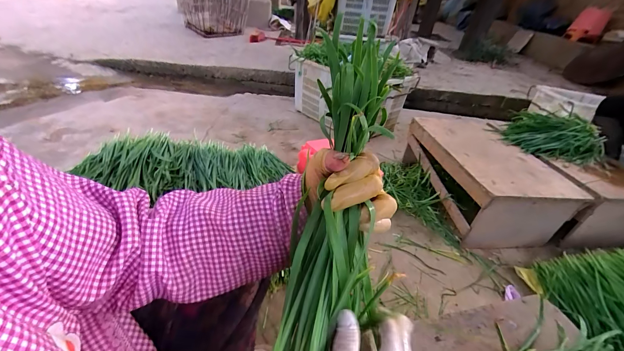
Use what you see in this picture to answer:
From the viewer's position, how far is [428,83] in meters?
2.538

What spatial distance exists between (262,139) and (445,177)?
0.916 metres

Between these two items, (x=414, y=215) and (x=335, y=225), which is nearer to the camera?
(x=335, y=225)

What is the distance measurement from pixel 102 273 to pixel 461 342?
0.580 m

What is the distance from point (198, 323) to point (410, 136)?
4.021ft

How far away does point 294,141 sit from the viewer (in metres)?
1.499

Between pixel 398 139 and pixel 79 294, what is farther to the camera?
pixel 398 139

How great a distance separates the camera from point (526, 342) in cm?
51.1

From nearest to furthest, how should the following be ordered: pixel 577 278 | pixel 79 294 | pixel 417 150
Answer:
1. pixel 79 294
2. pixel 577 278
3. pixel 417 150

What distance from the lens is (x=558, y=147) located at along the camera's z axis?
1.109 m

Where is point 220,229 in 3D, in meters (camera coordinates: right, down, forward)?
(-0.102, 0.060, 0.303)

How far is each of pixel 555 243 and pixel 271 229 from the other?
3.997 ft

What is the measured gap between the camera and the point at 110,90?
1.852 m

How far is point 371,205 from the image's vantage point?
260 millimetres

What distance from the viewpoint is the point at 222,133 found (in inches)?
56.66

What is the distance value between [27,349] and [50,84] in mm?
2428

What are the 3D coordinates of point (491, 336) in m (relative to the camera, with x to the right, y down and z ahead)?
(0.346, 0.309, 0.521)

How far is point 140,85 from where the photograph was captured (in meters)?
2.007

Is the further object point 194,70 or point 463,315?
point 194,70

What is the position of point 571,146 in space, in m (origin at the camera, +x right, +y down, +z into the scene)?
(1.070, -0.119, 1.116)

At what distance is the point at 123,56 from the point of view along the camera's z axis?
2.134 meters

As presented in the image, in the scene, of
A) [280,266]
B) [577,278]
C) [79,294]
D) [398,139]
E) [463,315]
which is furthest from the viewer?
[398,139]

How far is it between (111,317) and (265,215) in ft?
0.674
